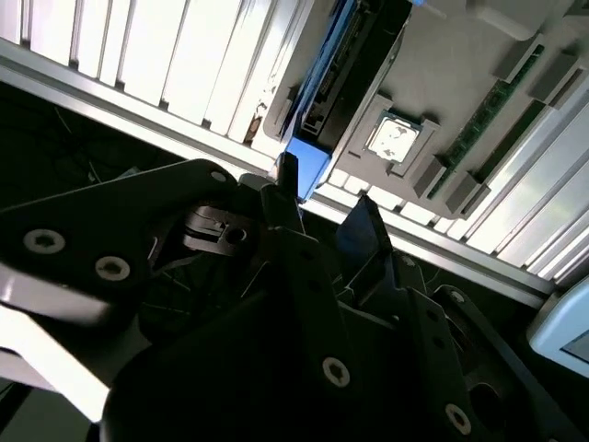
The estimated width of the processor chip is 3.4 centimeters.
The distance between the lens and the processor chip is 30.4 centimeters.
